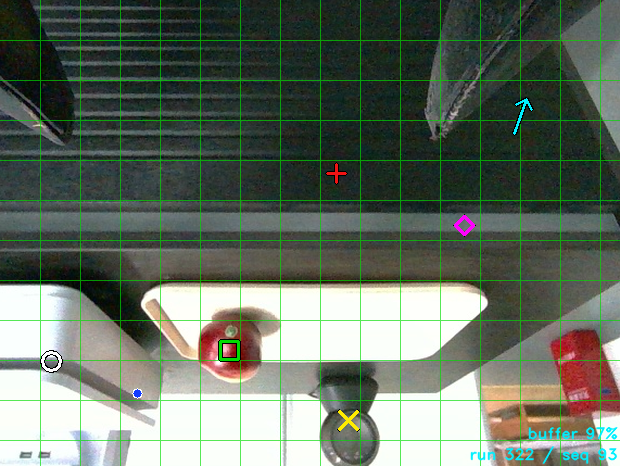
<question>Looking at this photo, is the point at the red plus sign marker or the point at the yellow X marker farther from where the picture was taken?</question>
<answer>point at the yellow X marker</answer>
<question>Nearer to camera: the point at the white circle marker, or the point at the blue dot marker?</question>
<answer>point at the white circle marker</answer>
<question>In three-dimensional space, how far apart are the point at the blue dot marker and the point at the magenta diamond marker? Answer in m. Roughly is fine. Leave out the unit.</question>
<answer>0.37</answer>
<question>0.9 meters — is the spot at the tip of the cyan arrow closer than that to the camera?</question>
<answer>yes</answer>
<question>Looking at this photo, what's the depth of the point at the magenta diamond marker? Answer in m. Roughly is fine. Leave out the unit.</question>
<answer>0.35</answer>
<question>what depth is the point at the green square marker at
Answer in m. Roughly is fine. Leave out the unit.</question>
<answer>0.40</answer>
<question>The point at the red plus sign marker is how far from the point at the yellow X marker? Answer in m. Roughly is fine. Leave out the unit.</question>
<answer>0.48</answer>
